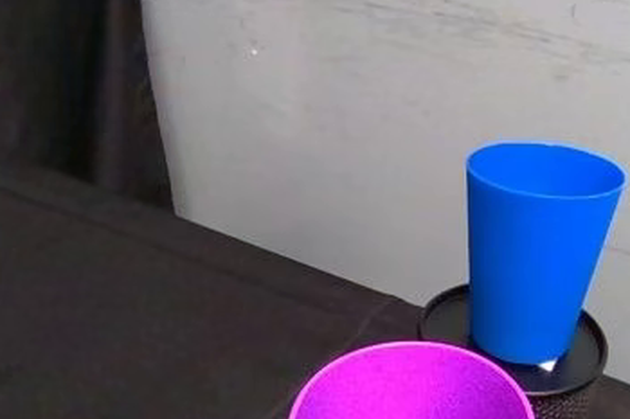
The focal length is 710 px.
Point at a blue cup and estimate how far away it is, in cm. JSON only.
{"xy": [540, 200], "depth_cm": 26.2}
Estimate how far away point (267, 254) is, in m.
0.574
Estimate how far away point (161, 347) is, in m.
0.460
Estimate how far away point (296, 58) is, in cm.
85.8
